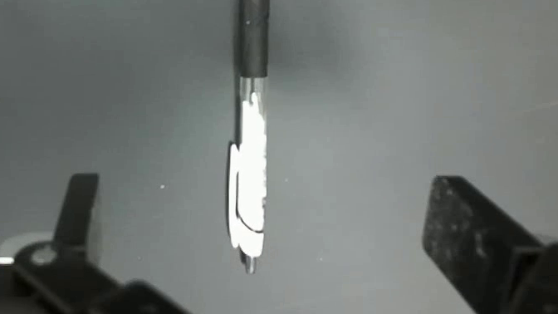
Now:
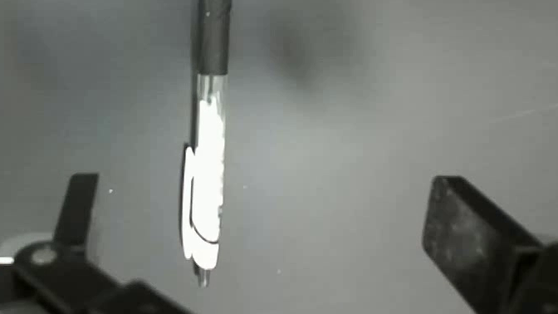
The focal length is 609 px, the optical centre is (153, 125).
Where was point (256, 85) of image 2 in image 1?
[293, 87]
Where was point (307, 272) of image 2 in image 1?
[348, 260]
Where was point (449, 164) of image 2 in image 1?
[480, 155]
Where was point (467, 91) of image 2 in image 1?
[494, 85]
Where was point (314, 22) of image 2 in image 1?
[346, 25]
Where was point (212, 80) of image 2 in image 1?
[253, 82]
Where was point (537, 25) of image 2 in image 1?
out of view
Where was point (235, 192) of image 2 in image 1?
[277, 184]
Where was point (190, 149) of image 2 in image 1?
[234, 146]
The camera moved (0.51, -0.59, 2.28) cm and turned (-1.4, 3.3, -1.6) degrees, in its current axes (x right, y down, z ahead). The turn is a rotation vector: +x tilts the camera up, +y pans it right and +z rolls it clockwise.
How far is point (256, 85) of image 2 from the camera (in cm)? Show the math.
In image 1: (293, 87)
Lens distortion: small
Without the rotation = (293, 87) rotated by (1.4, -3.3, 1.6) degrees = (258, 76)
Parallax in y = 76 - 85 = -9 px, too small to triangulate
Estimated depth ≈ 22.6 cm
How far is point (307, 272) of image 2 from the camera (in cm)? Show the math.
In image 1: (348, 260)
Lens distortion: small
Without the rotation = (348, 260) rotated by (1.4, -3.3, 1.6) degrees = (306, 247)
Parallax in y = 247 - 272 = -25 px
Pixels from centre = 247 - 125 = 122 px
Depth = (focal length · move down - pixels from centre · move ahead) / parallax = (609 · (-0.59) - 122 · 2.28) / (-25) = (-359.31 - 278.16) / (-25) = -637.47 / (-25) = 25.5 cm
